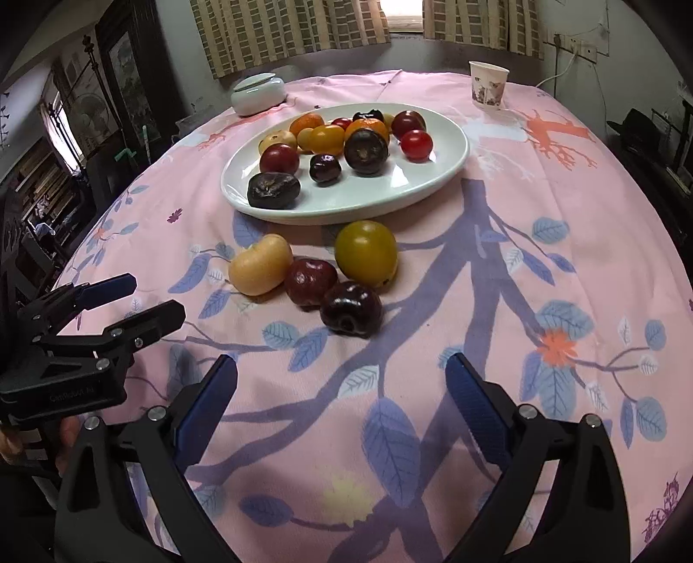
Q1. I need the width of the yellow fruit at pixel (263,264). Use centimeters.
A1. 4.4 centimetres.

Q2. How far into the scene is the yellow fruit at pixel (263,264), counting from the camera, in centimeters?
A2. 15.8 centimetres.

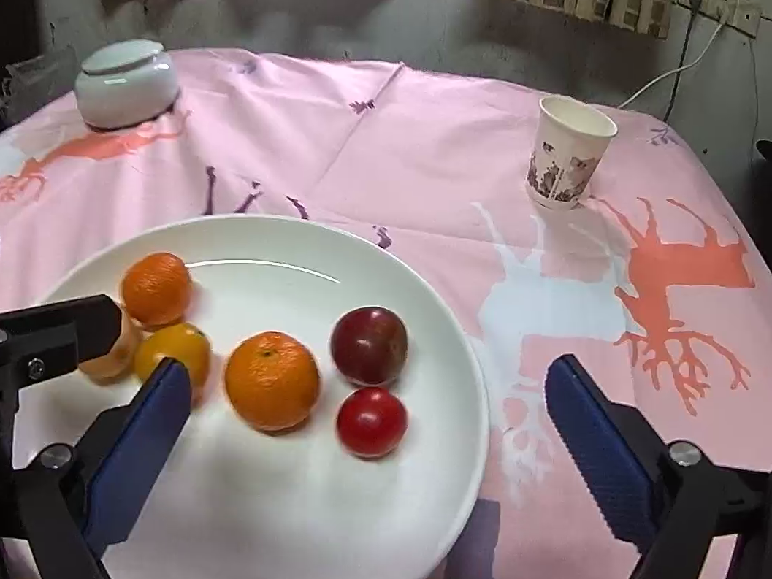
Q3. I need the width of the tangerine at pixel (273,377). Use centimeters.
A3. 4.6 centimetres.

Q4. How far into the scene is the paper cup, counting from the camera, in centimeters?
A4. 32.4 centimetres.

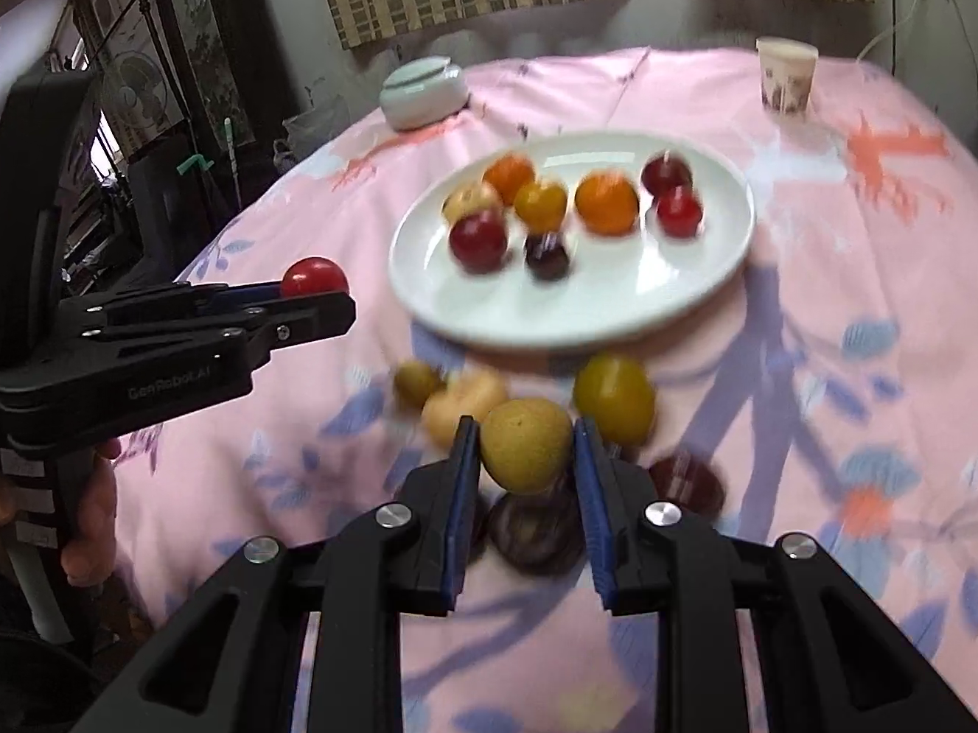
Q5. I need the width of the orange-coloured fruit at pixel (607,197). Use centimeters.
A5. 4.5 centimetres.

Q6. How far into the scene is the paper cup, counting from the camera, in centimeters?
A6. 36.1 centimetres.

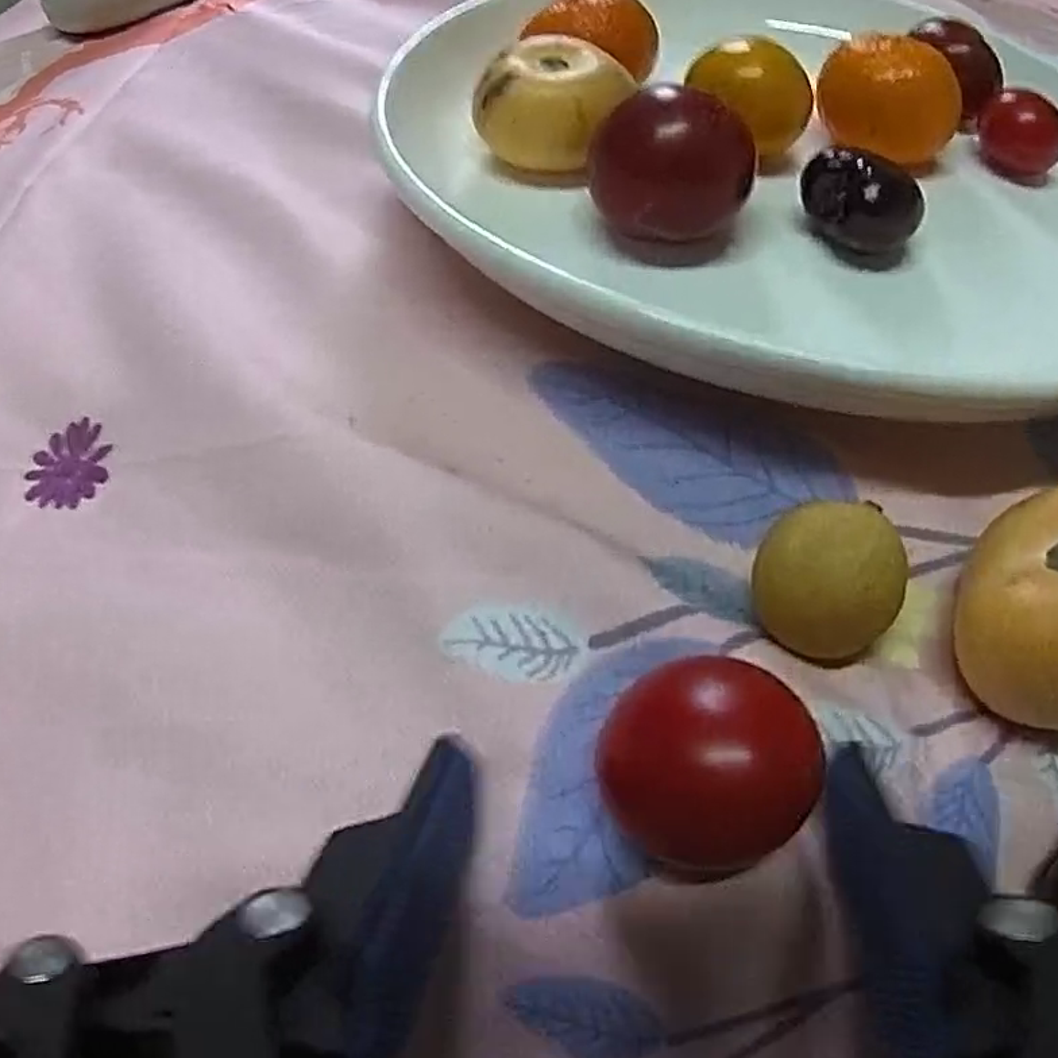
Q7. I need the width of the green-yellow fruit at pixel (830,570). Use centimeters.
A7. 2.5 centimetres.

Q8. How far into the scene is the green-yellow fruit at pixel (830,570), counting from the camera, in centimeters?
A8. 12.6 centimetres.

